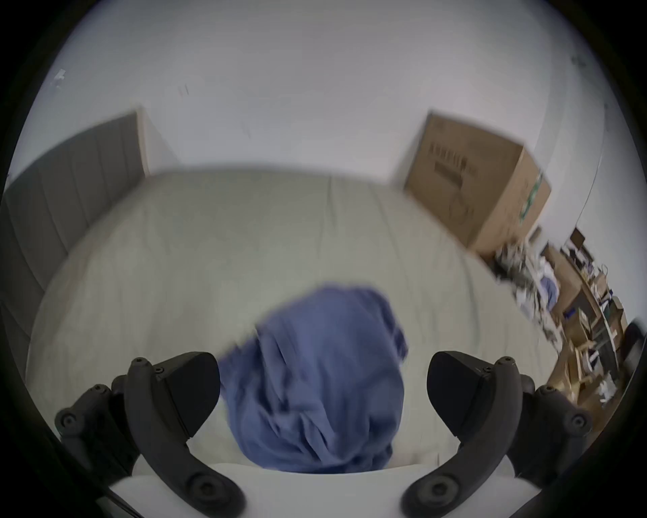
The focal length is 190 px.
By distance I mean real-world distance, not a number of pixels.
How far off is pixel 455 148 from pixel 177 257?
1.109 meters

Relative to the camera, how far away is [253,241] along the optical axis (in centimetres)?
41.9

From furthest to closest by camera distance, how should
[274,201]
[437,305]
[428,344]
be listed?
[274,201] > [437,305] > [428,344]

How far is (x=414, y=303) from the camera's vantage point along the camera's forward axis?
0.383 meters

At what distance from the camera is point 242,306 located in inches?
11.86

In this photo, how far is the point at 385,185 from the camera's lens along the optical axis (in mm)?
964

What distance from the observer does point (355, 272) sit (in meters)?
0.414

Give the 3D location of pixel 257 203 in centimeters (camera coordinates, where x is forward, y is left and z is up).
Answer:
(54.6, 20.2, 17.0)

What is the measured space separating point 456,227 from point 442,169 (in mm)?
302

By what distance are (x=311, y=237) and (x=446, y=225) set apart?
26.31 inches

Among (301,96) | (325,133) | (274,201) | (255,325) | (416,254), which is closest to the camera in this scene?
(255,325)

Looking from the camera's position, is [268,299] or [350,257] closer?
[268,299]

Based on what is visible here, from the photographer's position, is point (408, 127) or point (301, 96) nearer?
point (301, 96)

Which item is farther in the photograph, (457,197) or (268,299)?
(457,197)

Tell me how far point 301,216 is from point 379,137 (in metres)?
0.686

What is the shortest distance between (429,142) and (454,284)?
81.9 centimetres

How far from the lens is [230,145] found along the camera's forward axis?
0.746 meters

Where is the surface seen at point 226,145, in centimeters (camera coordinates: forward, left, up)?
(74.0, 47.2, 55.4)

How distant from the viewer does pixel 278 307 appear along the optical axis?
12.41 inches

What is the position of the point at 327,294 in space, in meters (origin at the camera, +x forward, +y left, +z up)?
(0.336, -0.006, -0.063)

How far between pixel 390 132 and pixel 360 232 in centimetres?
69.3

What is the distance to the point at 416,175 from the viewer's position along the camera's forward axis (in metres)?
0.955

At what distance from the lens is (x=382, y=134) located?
0.825 meters
